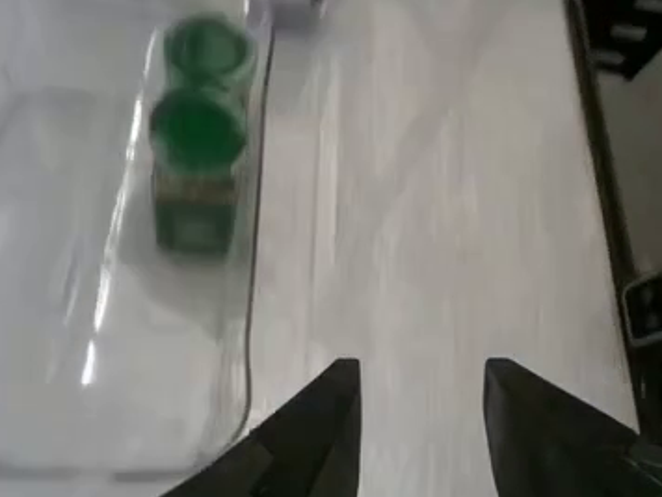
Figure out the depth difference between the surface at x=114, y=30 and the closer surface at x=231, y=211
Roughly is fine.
12 cm
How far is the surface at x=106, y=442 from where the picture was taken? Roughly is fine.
32 cm
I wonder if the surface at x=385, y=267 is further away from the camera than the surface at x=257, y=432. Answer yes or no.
yes
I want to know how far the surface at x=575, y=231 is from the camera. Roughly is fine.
44 cm
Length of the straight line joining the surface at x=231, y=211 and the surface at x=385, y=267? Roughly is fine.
12 cm
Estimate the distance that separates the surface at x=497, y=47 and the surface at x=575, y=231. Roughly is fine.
17 cm
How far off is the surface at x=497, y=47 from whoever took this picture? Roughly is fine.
50 cm
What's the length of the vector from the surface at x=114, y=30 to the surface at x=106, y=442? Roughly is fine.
28 cm
